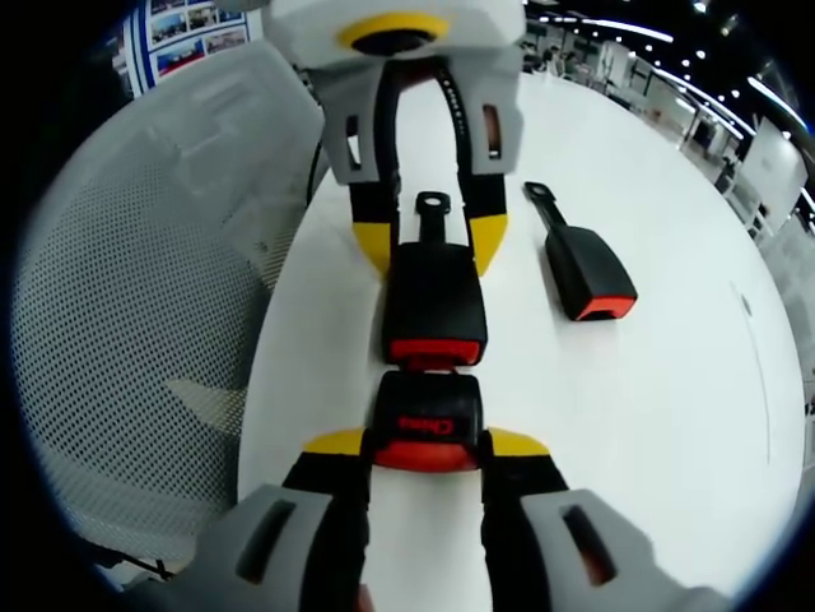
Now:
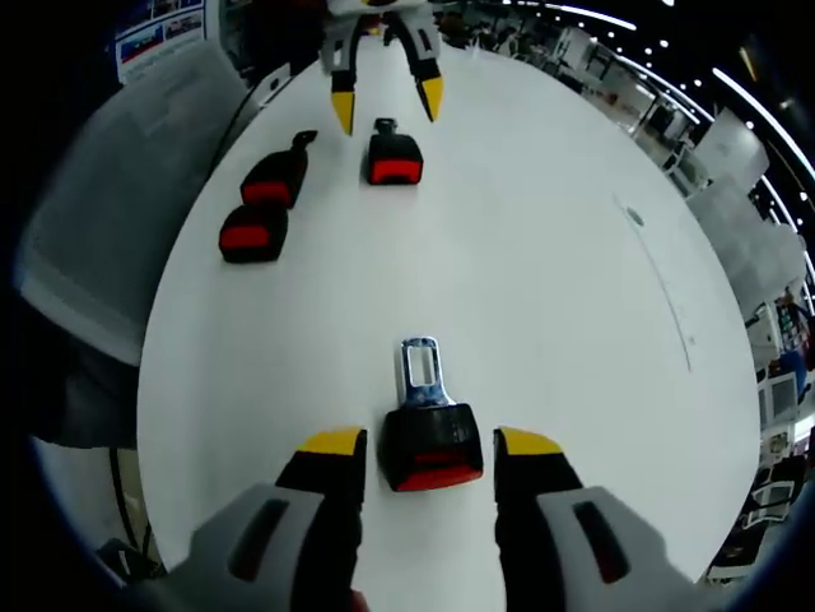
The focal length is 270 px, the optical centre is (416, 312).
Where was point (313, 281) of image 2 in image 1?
hidden
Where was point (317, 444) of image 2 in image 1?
on the gripper
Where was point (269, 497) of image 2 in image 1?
on the gripper
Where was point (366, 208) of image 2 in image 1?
[571, 366]
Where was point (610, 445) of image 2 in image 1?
out of view
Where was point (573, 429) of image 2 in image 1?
out of view
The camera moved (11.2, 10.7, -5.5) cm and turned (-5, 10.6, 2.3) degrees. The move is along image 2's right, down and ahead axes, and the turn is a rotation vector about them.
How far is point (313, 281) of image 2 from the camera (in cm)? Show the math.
Same point in image 1: hidden, so can't triangulate
Depth by eye ≈ 18.3 cm
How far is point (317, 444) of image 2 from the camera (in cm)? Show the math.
Same point in image 1: it moves with the camera, so can't triangulate
Depth by eye ≈ 8.7 cm
